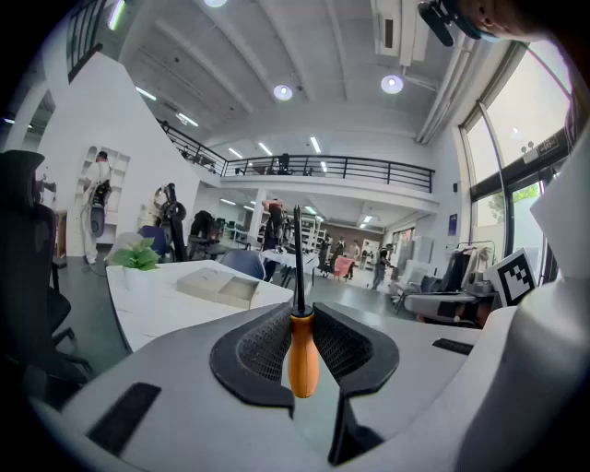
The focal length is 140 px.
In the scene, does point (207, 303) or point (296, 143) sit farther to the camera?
point (296, 143)

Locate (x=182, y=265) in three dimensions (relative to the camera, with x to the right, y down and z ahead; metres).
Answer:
(-0.702, 0.182, 0.704)

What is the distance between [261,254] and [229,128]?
21.584ft

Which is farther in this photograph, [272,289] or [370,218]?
[370,218]

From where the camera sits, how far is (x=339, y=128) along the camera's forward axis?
3.854 m

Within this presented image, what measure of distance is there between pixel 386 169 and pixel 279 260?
393.2 centimetres

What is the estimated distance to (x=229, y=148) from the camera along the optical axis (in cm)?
641.1

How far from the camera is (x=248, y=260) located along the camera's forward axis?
1.275m

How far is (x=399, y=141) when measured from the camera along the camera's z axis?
3417mm

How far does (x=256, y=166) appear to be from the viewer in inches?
190.46

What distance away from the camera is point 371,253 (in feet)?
17.115

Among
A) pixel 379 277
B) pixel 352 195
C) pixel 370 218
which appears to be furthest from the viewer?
pixel 370 218

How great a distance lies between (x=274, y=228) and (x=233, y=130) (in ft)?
19.840

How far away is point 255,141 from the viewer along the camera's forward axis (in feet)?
19.278

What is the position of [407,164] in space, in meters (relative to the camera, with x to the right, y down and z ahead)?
(3.122, -2.059, 3.151)

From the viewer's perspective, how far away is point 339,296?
2.884m

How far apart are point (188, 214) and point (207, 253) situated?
269.0 centimetres

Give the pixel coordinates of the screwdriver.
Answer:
(303, 355)
